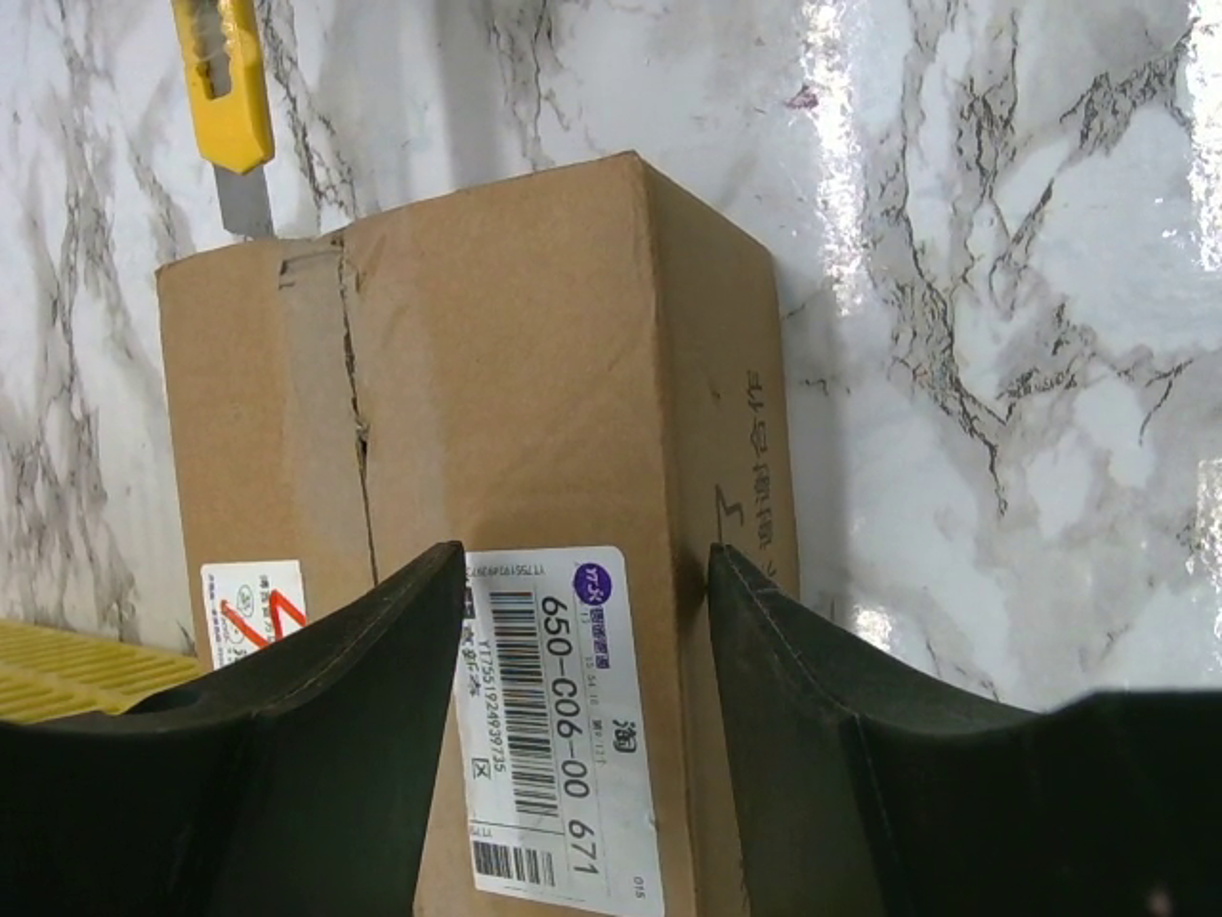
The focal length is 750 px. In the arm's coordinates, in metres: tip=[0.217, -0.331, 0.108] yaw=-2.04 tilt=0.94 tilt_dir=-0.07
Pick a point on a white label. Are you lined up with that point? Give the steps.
White label: at (545, 682)
Where the gripper would land, going straight down: (584, 561)
Gap right in the image ≈ -0.007 m
Gap up in the image ≈ -0.025 m
Image right, in the arm's axes = (cos(yaw), sin(yaw)) = (cos(-2.04), sin(-2.04)) = (-0.452, -0.892)
Image up, in the arm's axes = (-sin(yaw), cos(yaw)) = (0.892, -0.452)
Move = gap right × image right + gap up × image up = -0.007 × (-0.452, -0.892) + (-0.025) × (0.892, -0.452) = (-0.019, 0.018) m
Goal = tip + move = (0.217, -0.331) + (-0.019, 0.018) = (0.198, -0.313) m
Length of the move = √((-0.019)² + 0.018²) = 0.026 m
Lined up (within 0.02 m)? 0.026 ≥ 0.02, so no
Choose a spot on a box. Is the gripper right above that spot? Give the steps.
Box: at (531, 362)
Where the gripper would land, going straight down: (584, 561)
Gap right in the image ≈ -0.008 m
Gap up in the image ≈ 0.040 m
Image right, in the arm's axes = (cos(yaw), sin(yaw)) = (cos(-2.04), sin(-2.04)) = (-0.452, -0.892)
Image up, in the arm's axes = (-sin(yaw), cos(yaw)) = (0.892, -0.452)
Move = gap right × image right + gap up × image up = -0.008 × (-0.452, -0.892) + 0.040 × (0.892, -0.452) = (0.039, -0.011) m
Goal = tip + move = (0.217, -0.331) + (0.039, -0.011) = (0.256, -0.342) m
Length of the move = √(0.039² + (-0.011)²) = 0.041 m
Lined up (within 0.02 m)? 0.041 ≥ 0.02, so no
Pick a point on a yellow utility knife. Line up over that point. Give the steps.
Yellow utility knife: at (218, 33)
Where the gripper would land, going straight down: (584, 561)
Gap right in the image ≈ -0.096 m
Gap up in the image ≈ 0.124 m
Image right, in the arm's axes = (cos(yaw), sin(yaw)) = (cos(-2.04), sin(-2.04)) = (-0.452, -0.892)
Image up, in the arm's axes = (-sin(yaw), cos(yaw)) = (0.892, -0.452)
Move = gap right × image right + gap up × image up = -0.096 × (-0.452, -0.892) + 0.124 × (0.892, -0.452) = (0.154, 0.030) m
Goal = tip + move = (0.217, -0.331) + (0.154, 0.030) = (0.371, -0.301) m
Length of the move = √(0.154² + 0.030²) = 0.157 m
Lined up already (within 0.02 m)? 0.157 ≥ 0.02, so no
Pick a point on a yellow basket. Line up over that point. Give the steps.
Yellow basket: at (58, 673)
Where the gripper would land, going straight down: (584, 561)
Gap right in the image ≈ -0.294 m
Gap up in the image ≈ -0.077 m
Image right, in the arm's axes = (cos(yaw), sin(yaw)) = (cos(-2.04), sin(-2.04)) = (-0.452, -0.892)
Image up, in the arm's axes = (-sin(yaw), cos(yaw)) = (0.892, -0.452)
Move = gap right × image right + gap up × image up = -0.294 × (-0.452, -0.892) + (-0.077) × (0.892, -0.452) = (0.064, 0.297) m
Goal = tip + move = (0.217, -0.331) + (0.064, 0.297) = (0.281, -0.034) m
Length of the move = √(0.064² + 0.297²) = 0.304 m
Lined up already (within 0.02 m)? 0.304 ≥ 0.02, so no
